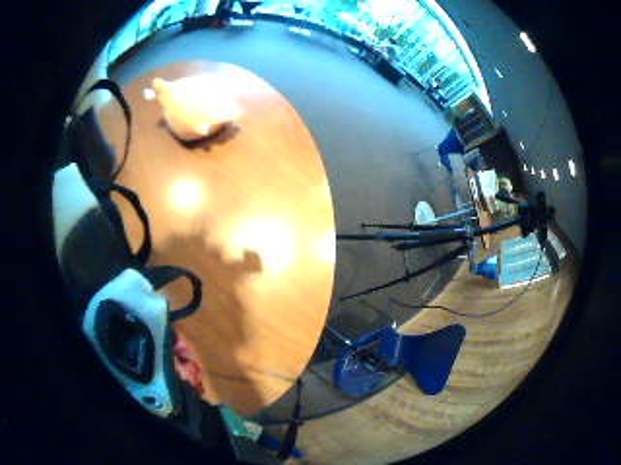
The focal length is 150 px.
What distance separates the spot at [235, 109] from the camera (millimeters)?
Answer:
203 mm
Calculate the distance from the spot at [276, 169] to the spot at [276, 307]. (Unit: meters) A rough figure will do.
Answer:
0.21 m
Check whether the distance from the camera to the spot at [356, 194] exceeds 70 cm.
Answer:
yes
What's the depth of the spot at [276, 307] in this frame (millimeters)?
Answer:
187 mm
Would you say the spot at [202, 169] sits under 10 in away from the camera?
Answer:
yes
